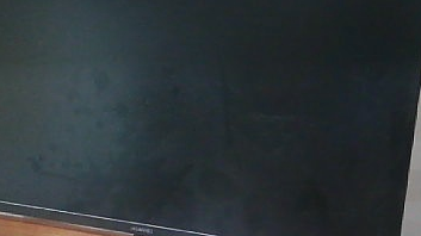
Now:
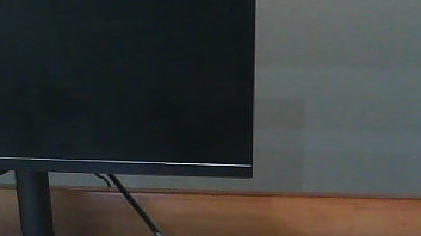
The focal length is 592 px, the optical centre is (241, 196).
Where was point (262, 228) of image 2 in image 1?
out of view
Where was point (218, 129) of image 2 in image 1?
[366, 225]
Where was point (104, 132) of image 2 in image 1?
[254, 215]
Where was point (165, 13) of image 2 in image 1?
[326, 112]
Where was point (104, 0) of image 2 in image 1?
[271, 96]
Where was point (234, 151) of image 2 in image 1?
out of view
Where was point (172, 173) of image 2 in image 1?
out of view
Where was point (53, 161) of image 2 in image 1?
out of view
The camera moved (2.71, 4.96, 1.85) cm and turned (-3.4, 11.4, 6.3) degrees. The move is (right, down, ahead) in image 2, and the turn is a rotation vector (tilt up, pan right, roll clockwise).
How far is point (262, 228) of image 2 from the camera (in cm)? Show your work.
In image 1: out of view, so can't triangulate
Estimated depth ≈ 75.8 cm
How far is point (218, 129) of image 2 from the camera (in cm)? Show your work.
In image 1: (366, 225)
Lens distortion: small
Corrected for the turn = (366, 225) rotated by (3.4, -11.4, -6.3) degrees = (247, 182)
Disparity in y = 182 - 129 = 53 px
Pixels from centre = 182 - 196 = -14 px
Depth = (focal length × move down - pixels from centre × move ahead) / disparity = (592 × 4.96 - (-14) × 1.85) / 53 = (2936.32 - (-25.9)) / 53 = 2962.22 / 53 = 55.9 cm
